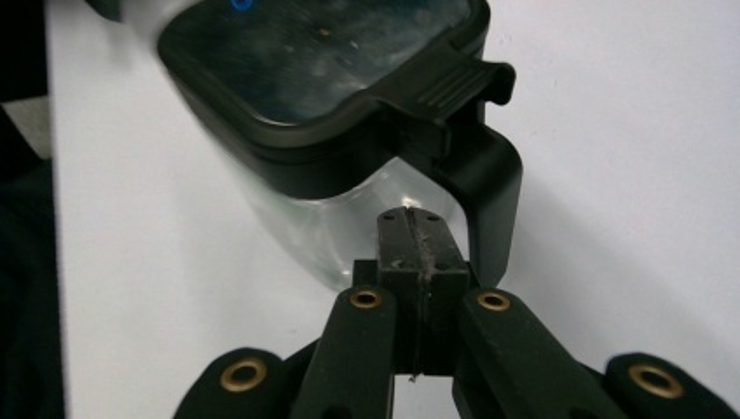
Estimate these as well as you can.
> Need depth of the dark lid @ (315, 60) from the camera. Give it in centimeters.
9.1
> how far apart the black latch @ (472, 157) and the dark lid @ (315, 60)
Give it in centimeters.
4.4
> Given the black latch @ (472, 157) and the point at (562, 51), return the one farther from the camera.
point at (562, 51)
